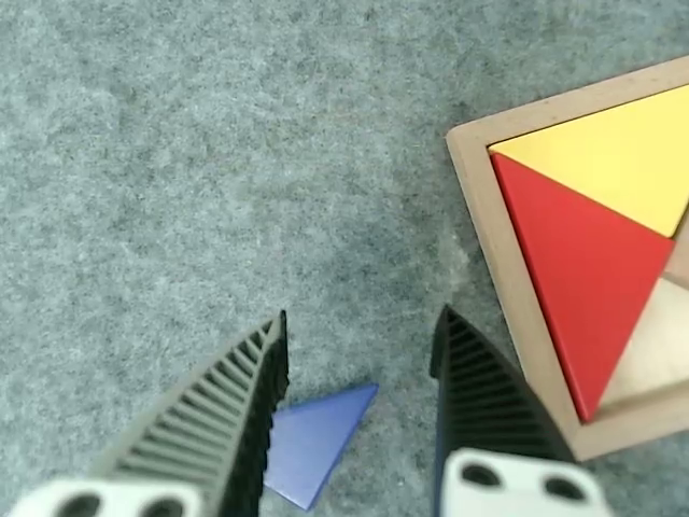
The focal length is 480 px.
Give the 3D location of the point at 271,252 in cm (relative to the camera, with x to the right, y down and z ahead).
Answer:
(-2.7, -0.2, 18.2)

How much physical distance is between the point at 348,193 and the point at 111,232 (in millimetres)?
91

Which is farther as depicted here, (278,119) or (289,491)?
(278,119)

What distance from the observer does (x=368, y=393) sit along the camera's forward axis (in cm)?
16.9

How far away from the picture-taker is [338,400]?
0.554 ft

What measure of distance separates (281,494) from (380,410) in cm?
4.4

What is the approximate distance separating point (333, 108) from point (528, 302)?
0.101 meters

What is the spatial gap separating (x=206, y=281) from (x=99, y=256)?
42 mm

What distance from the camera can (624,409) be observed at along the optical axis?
6.66 inches

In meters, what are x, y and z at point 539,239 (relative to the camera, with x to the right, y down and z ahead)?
(0.068, -0.007, 0.170)

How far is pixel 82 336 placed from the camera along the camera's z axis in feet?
0.597

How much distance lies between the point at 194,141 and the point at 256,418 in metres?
0.126

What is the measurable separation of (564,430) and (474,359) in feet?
0.276

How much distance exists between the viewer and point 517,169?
173mm

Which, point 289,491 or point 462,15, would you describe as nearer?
point 289,491

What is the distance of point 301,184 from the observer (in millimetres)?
184

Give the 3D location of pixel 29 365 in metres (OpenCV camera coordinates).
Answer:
(-0.117, 0.040, 0.182)

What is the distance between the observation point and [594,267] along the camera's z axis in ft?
0.553

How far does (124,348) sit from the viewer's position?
0.181 m

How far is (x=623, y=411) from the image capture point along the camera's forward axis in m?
0.168
